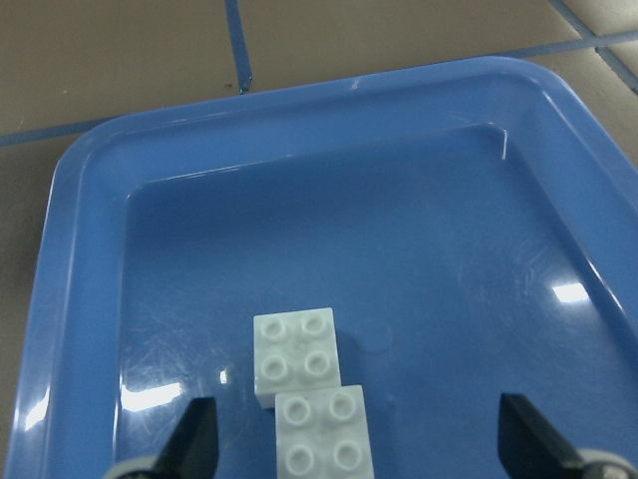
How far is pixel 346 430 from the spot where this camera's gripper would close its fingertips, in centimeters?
1.0

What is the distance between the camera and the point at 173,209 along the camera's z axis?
0.810ft

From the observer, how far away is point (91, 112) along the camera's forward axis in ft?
0.978

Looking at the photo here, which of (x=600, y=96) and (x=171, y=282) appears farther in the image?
(x=600, y=96)

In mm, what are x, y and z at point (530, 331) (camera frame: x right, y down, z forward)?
(90, 40, 199)

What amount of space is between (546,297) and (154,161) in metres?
0.208

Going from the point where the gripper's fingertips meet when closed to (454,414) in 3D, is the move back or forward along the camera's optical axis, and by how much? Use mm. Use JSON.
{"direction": "forward", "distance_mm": 21}

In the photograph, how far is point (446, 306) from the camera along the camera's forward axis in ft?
0.681

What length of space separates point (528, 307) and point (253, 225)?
136 millimetres

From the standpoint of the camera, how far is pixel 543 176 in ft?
0.800

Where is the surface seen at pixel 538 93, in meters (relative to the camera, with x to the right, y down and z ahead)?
(0.116, -0.078, 0.247)

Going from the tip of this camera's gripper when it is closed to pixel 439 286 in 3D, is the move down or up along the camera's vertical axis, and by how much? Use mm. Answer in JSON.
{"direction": "up", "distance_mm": 36}

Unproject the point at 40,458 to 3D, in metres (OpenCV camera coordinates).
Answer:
(-0.092, 0.072, 0.151)

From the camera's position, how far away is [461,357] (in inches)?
7.65

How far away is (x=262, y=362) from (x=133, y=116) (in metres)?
0.153

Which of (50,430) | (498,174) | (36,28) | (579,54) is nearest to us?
(50,430)

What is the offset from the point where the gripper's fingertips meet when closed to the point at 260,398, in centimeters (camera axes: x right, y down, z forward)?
(-3.5, 0.3, 1.6)

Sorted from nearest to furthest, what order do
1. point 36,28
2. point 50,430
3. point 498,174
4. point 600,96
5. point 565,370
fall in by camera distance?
1. point 50,430
2. point 565,370
3. point 498,174
4. point 600,96
5. point 36,28

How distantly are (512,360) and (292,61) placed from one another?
236 mm

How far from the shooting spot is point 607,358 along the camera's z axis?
0.625 ft

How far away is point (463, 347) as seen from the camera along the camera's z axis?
0.197 metres

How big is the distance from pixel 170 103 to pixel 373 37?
148mm

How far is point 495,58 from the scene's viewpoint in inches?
10.20

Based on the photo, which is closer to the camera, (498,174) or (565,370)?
(565,370)

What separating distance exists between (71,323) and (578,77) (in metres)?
0.317

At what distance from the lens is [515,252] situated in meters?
0.222

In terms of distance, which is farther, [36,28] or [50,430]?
[36,28]
